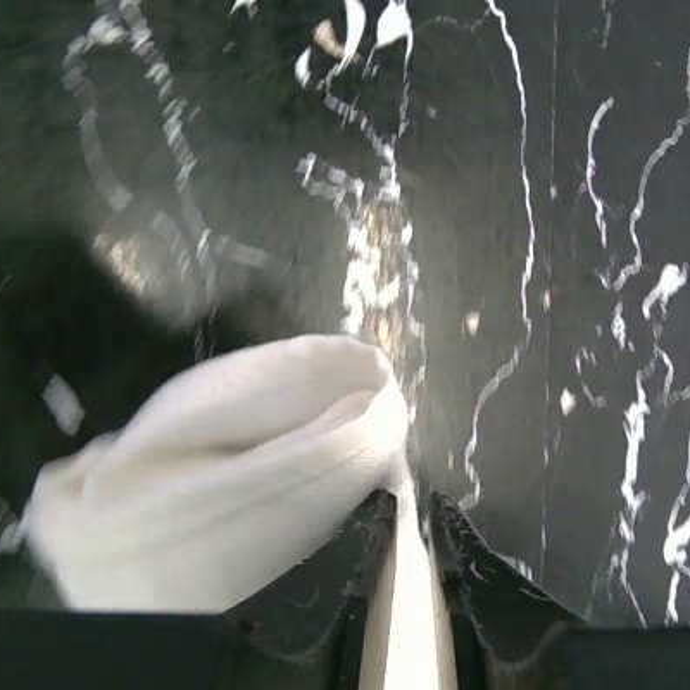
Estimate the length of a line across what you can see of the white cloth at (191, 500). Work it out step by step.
Real span ≈ 8.6 cm
Opposite edges: (60, 590), (388, 366)
Span in the image = √((388 − 60)² + (590 − 366)²) = 397 px
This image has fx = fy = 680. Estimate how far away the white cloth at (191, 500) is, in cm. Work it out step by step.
Depth = focal length × real span ÷ span in the image = 680 × 8.6 ÷ 397 = 14.7 cm
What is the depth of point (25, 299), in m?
0.125
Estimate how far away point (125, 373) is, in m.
0.139
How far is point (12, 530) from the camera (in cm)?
13.6
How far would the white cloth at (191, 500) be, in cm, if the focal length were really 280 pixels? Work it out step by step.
Depth = focal length × real span ÷ span in the image = 280 × 8.6 ÷ 397 = 6.1 cm
